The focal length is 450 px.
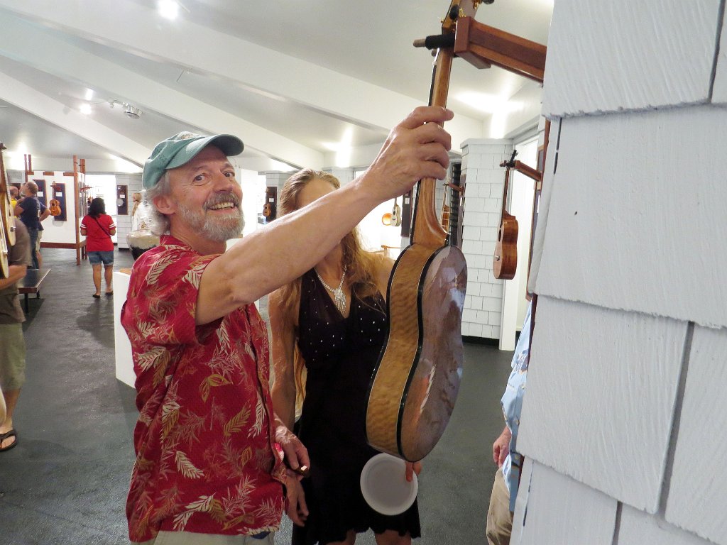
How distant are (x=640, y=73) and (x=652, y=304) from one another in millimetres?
239

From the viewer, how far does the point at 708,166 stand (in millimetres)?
426

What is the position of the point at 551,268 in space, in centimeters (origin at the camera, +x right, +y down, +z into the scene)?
(22, 0, 53)

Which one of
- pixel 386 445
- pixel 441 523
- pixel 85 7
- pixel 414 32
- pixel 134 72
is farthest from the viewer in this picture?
pixel 134 72

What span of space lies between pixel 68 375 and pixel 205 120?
425 centimetres

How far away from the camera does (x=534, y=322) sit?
0.57 m

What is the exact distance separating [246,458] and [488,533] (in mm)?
856

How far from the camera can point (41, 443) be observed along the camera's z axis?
2.79m

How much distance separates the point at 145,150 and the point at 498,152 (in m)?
9.00

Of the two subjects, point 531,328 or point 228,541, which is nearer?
point 531,328

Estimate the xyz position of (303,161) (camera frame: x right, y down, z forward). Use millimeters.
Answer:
(-1155, -2140, 8586)

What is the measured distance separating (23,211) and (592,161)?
740cm

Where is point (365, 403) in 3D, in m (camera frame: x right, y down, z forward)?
(0.00, 0.17, 0.59)

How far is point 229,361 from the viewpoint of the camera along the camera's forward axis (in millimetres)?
919

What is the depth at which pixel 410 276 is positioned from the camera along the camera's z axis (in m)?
0.59

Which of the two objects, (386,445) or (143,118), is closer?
(386,445)

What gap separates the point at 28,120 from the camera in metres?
9.70

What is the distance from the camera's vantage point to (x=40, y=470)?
2.52 metres

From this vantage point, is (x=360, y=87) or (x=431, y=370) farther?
(x=360, y=87)

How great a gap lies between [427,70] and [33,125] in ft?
33.6

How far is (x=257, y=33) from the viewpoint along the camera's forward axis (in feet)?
12.8

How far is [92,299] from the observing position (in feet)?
22.2

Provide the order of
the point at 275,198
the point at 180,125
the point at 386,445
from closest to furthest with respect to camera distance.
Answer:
the point at 386,445, the point at 180,125, the point at 275,198
